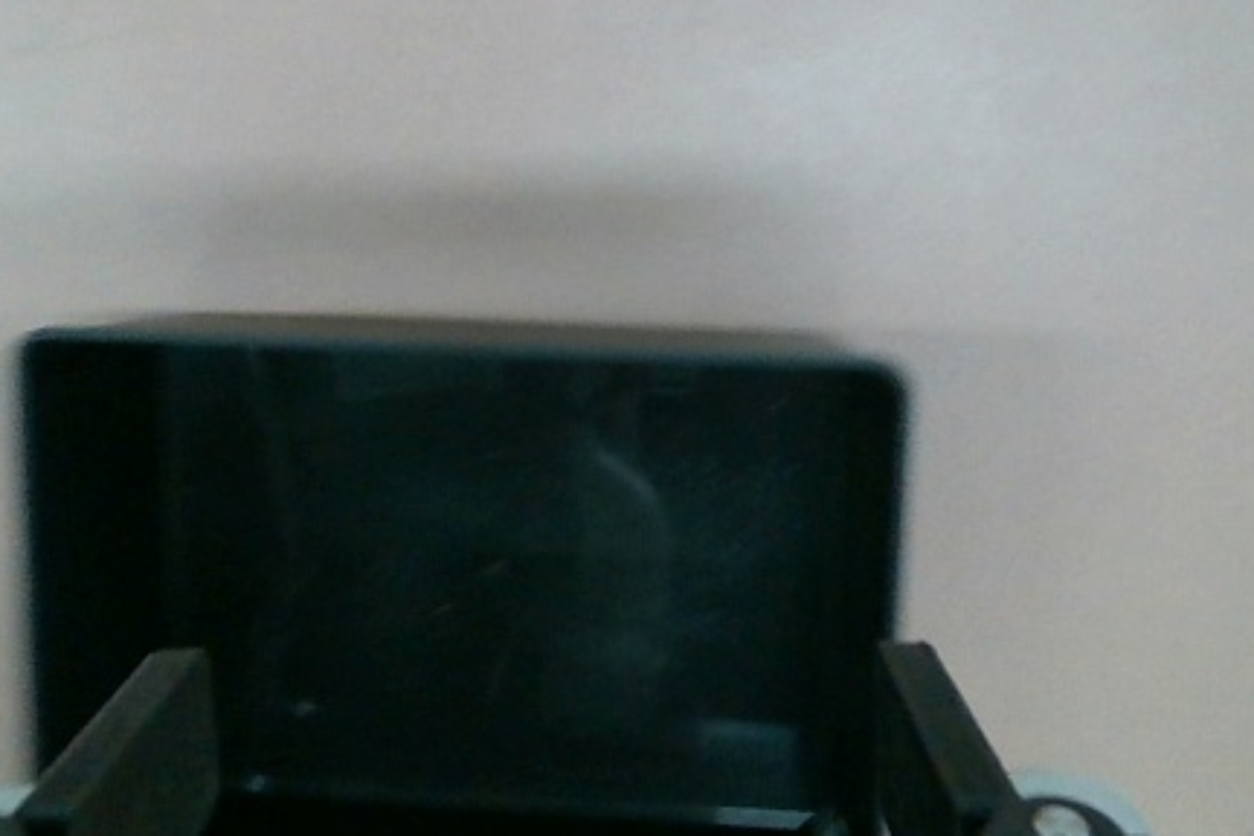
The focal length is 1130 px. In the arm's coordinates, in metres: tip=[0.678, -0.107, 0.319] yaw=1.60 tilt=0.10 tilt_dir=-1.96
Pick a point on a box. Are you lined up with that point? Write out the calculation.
Box: at (532, 596)
Spot straight below the gripper: (657, 336)
Offset right in the picture ~ -0.053 m
Offset up in the picture ~ -0.109 m
Picture right, in the arm's axes = (cos(yaw), sin(yaw)) = (cos(1.60), sin(1.60)) = (-0.029, 1.000)
Picture up, in the arm's axes = (-sin(yaw), cos(yaw)) = (-1.000, -0.029)
Move = offset right * picture right + offset up * picture up = -0.053 * (-0.029, 1.000) + (-0.109) * (-1.000, -0.029) = (0.111, -0.050) m
Target = tip + move = (0.678, -0.107) + (0.111, -0.050) = (0.789, -0.157) m
Length of the move = sqrt(0.111**2 + (-0.050)**2) = 0.122 m
Lined up (within 0.02 m)? 0.122 >= 0.02, so no
